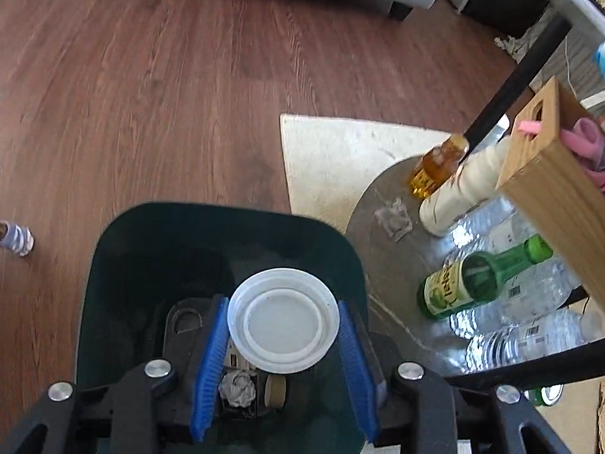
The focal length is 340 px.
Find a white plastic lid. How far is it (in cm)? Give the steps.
Position in the image: (283, 320)
Edges: (241, 282), (323, 356)
Span in pixels = √((323 − 241)² + (356 − 282)²) = 110 px
Physical span ≈ 4.1 cm
Distance = focal length × physical span ÷ span in pixels = 340 × 4.1 ÷ 110 = 12.7 cm
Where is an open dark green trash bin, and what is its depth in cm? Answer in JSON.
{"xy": [120, 290], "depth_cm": 29.1}
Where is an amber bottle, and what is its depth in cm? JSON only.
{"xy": [437, 166], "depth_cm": 43.7}
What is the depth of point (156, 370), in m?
0.074
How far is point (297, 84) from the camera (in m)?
0.749
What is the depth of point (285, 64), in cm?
77.6
